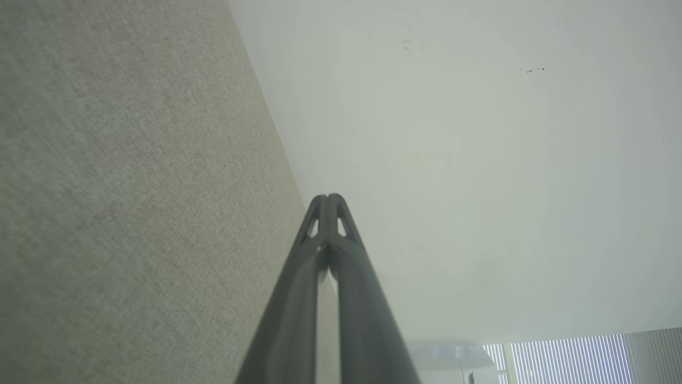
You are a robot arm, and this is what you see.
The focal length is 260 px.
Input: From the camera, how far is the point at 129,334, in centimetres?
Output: 13.9 cm.
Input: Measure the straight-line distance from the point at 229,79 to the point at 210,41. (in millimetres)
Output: 38 mm.
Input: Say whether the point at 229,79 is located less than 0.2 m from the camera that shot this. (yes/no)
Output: No.
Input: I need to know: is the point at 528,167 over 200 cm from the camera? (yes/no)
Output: No.
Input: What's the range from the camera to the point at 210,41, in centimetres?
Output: 25.5 cm.
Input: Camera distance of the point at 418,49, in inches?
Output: 20.2 in.
